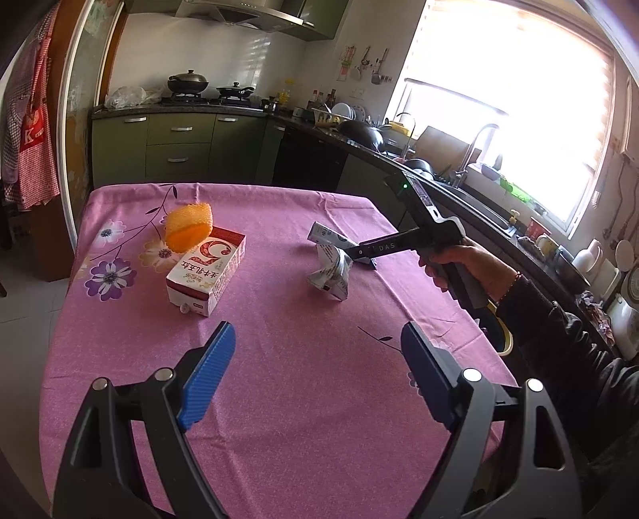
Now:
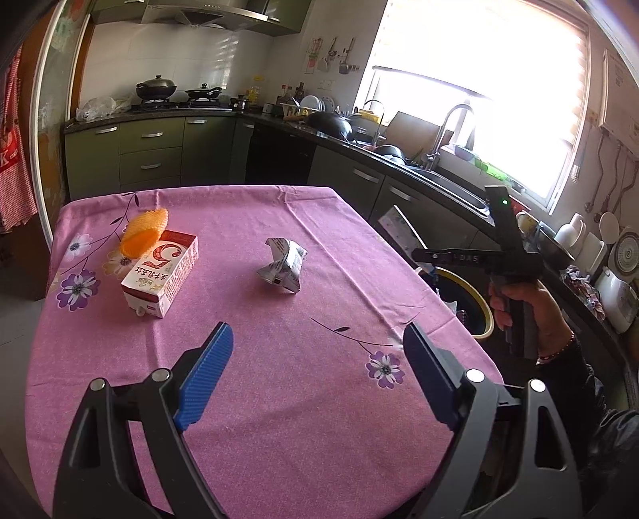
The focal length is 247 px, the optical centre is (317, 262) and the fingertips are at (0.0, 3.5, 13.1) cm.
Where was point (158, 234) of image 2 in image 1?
[209, 230]
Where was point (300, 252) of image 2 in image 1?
[348, 260]
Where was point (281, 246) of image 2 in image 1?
[330, 253]
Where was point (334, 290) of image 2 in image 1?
[377, 300]
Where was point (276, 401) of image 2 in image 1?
[327, 406]
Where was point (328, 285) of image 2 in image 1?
[371, 295]
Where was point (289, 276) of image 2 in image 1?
[339, 283]
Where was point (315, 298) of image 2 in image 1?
[360, 306]
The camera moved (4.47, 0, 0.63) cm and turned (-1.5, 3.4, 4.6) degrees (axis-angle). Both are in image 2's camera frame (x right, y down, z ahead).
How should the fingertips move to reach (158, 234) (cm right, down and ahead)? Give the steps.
Match in image 1: (209, 230)
Lens distortion: too large to triangulate
Depth ≈ 23.3 cm
Right of the camera ≈ -17.9 cm
Down from the camera ≈ -3.1 cm
From the fingertips = (right, down, depth) - fingertips = (-17.9, -3.1, 23.3) - (0.0, 3.5, 13.1) = (-17.9, -6.6, 10.2) cm
Would the fingertips close on that exact spot? no
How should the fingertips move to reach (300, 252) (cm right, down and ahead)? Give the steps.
Match in image 1: (348, 260)
Lens distortion: small
Without the rotation = (348, 260) rotated by (1.5, -3.4, -4.6) degrees = (333, 252)
Parallax in x = 333 - 300 = 33 px
Pixels from centre = 333 - 317 = 16 px
Depth = (focal length · move right - pixels from centre · move ahead) / parallax = (247 · 4.47 - 16 · 0.63) / 33 = (1104.09 - 10.08) / 33 = 1094.01 / 33 = 33.2 cm
Right of the camera = (x - centre x) · depth / focal length = (300 - 317) · 33.2 / 247 = -2.3 cm
Down from the camera = (y - centre y) · depth / focal length = (252 - 262) · 33.2 / 247 = -1.3 cm
From the fingertips = (right, down, depth) - fingertips = (-2.3, -1.3, 33.2) - (0.0, 3.5, 13.1) = (-2.3, -4.8, 20.1) cm
Would the fingertips close on that exact spot? no
